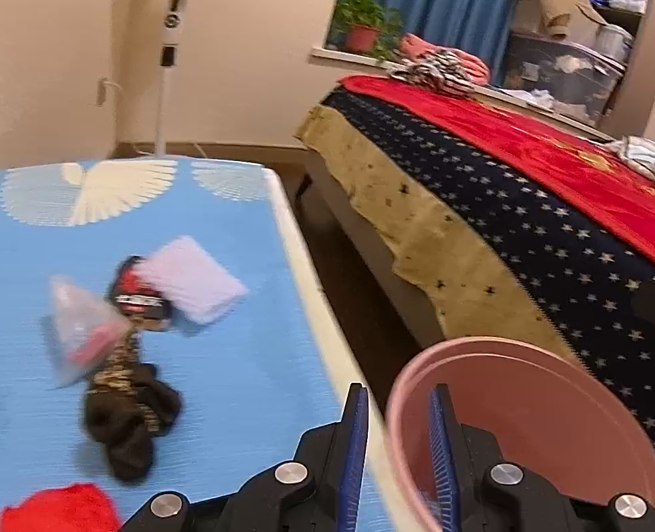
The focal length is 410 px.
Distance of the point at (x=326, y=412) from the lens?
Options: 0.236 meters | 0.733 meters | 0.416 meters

0.236 meters

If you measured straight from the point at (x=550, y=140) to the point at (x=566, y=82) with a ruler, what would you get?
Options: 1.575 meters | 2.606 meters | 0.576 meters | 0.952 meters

1.575 meters

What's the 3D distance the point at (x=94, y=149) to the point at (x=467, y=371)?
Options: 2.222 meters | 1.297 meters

1.297 meters

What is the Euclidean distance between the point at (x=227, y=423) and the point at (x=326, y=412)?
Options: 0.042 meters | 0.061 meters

0.061 meters

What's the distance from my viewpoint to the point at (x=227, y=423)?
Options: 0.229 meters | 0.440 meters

0.229 meters

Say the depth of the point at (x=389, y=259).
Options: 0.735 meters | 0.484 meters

0.735 meters

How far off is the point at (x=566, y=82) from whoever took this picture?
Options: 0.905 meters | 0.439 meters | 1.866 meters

1.866 meters

